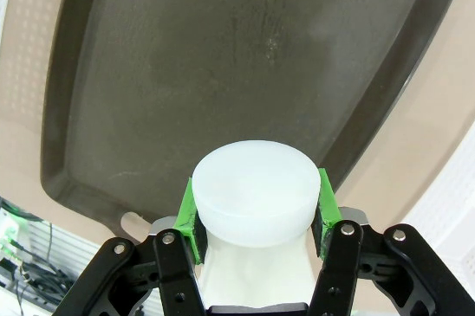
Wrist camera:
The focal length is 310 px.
The dark brown tray located at (x=217, y=26) has a depth from the camera of 245 mm.
From the viewpoint of this photo, the white cap located at (x=255, y=187) is 118 mm away.
From the image, the width of the white cap located at (x=255, y=187) is estimated at 48 mm.
